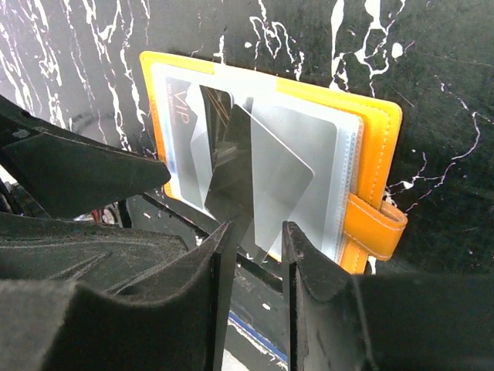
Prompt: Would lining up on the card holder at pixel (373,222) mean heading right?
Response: Yep.

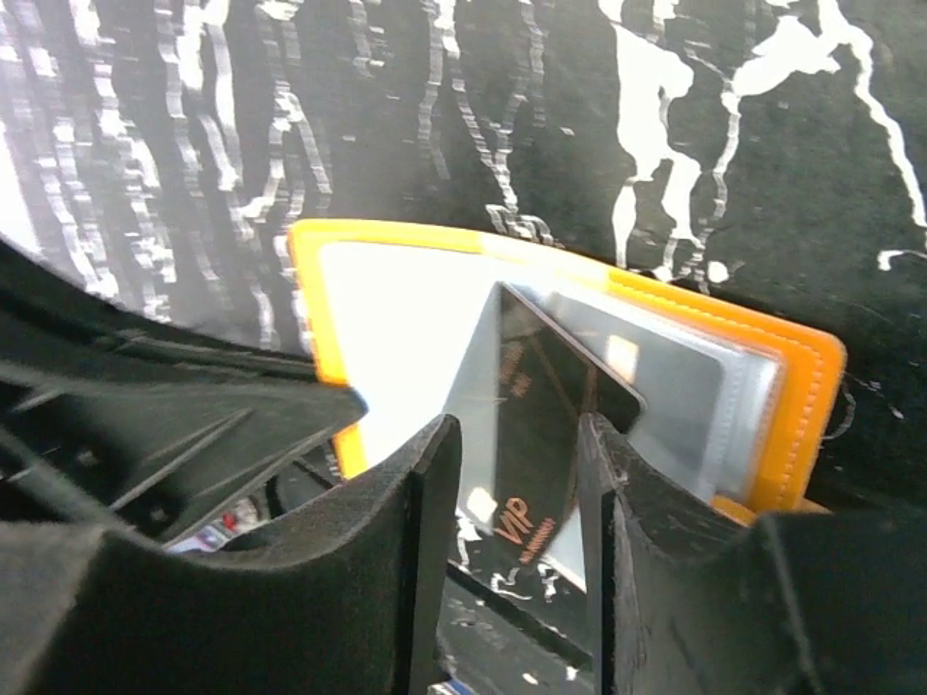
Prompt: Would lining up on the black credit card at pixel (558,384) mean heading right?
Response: Yep.

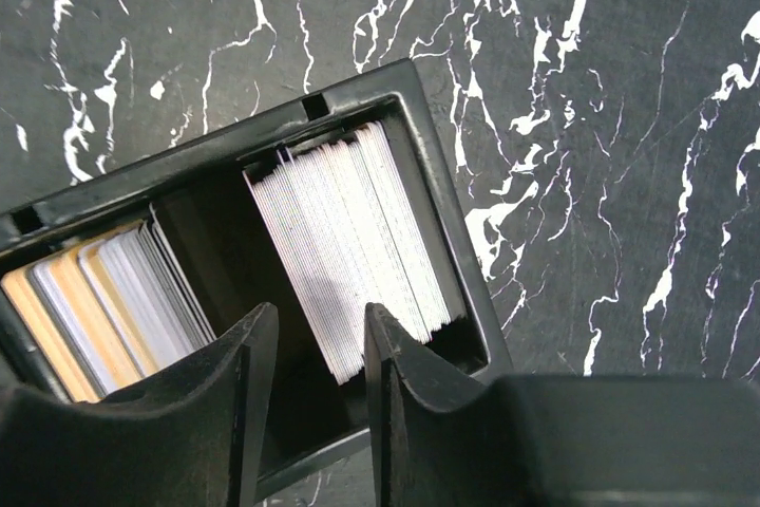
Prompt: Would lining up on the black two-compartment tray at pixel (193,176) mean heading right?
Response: Nope.

